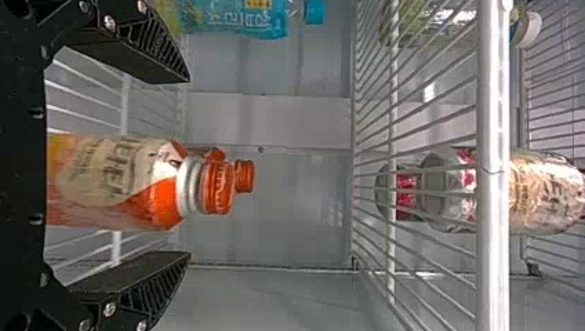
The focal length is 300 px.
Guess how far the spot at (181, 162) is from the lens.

20.7 cm

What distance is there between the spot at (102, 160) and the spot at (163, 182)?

4.1 cm

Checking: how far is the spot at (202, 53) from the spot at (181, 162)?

36.4 cm

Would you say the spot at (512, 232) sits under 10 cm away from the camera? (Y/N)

N

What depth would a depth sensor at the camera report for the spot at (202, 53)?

50.8 cm

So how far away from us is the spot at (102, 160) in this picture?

18.9 cm

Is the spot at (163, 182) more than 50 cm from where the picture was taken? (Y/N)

N

